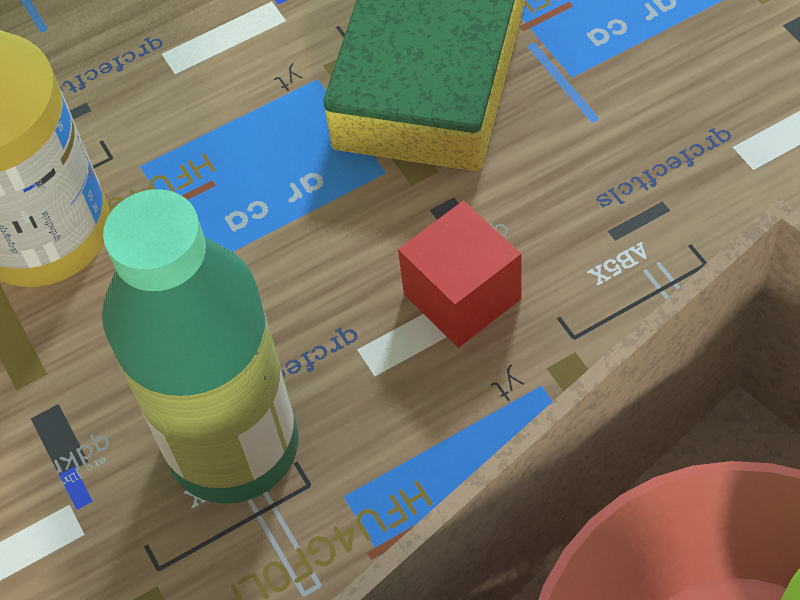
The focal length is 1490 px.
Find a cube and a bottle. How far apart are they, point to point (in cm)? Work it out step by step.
Cube: at (461, 273), depth ≈ 58.8 cm
Bottle: at (196, 350), depth ≈ 48.7 cm
Gap in the image plane ≈ 9.5 cm
Depth gap = 58.8 − 48.7 = 10.1 cm
Distance = √(gap in the image plane² + depth gap²) = √(9.5² + 10.1²) = 13.9 cm
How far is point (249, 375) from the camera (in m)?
0.51
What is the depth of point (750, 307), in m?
0.53
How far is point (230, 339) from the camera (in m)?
0.49
